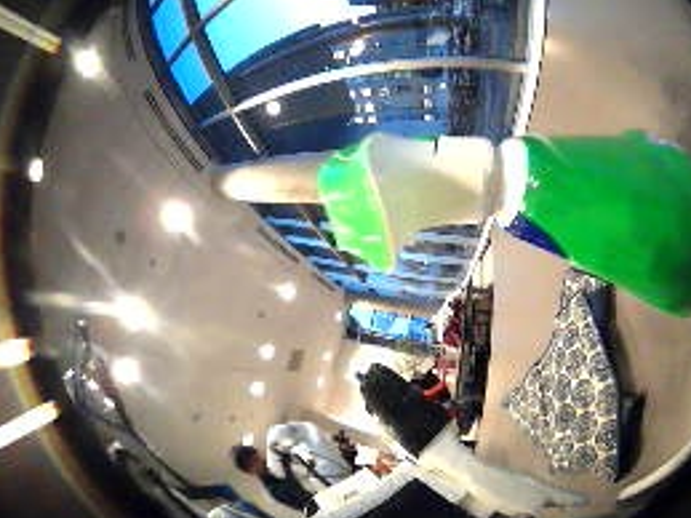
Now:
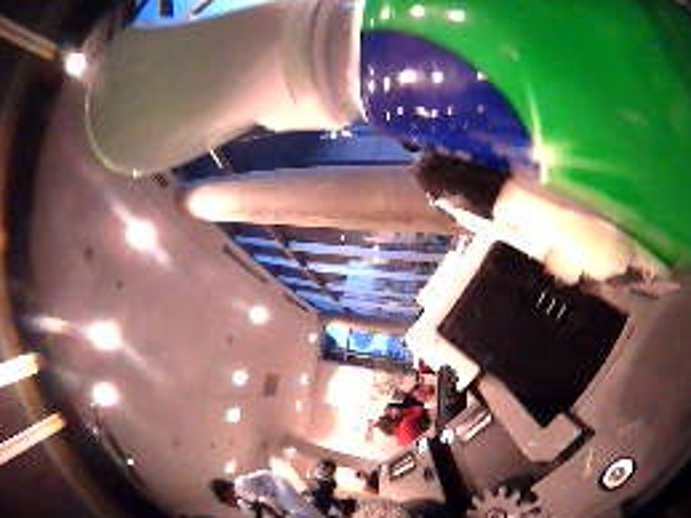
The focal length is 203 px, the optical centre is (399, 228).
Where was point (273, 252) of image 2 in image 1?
[304, 233]
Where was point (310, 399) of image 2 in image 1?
[332, 376]
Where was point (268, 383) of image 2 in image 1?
[292, 359]
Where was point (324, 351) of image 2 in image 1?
[348, 330]
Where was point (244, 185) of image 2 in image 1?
[280, 169]
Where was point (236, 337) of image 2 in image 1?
[265, 314]
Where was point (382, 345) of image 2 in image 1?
[404, 327]
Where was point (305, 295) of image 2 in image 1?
[333, 275]
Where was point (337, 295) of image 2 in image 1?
[364, 275]
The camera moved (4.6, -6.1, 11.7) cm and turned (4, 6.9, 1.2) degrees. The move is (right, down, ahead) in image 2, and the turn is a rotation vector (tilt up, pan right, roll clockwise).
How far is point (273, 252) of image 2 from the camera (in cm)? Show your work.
Match in image 1: (304, 233)
Lens distortion: too large to triangulate
Depth ≈ 400.9 cm
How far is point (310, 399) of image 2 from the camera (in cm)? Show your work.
Match in image 1: (332, 376)
Lens distortion: too large to triangulate
Depth ≈ 481.8 cm
